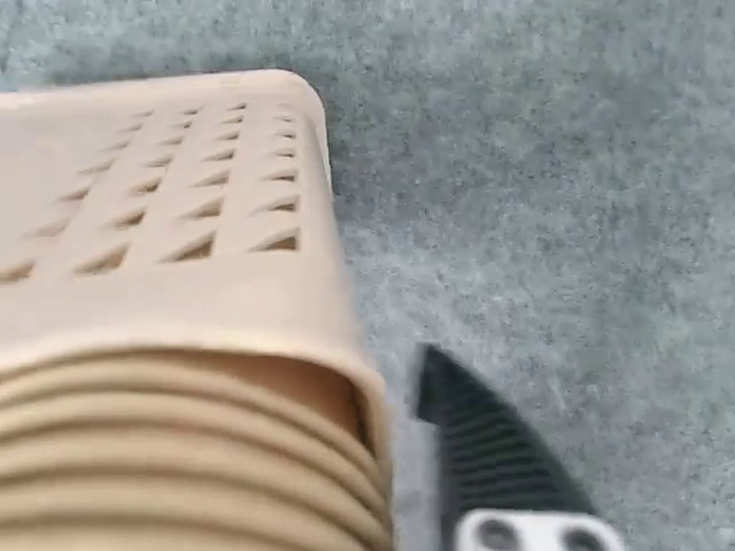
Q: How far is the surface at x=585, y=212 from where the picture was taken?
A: Somewhere near 23.4cm.
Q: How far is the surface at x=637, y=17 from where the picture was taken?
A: Somewhere near 22.3cm.
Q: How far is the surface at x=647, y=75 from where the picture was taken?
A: Somewhere near 22.6cm.
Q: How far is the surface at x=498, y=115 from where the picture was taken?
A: Somewhere near 23.0cm.
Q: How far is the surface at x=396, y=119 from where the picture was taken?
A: Somewhere near 23.1cm.
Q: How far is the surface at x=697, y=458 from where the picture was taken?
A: Somewhere near 24.9cm.
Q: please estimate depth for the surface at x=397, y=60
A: Around 22.8cm.
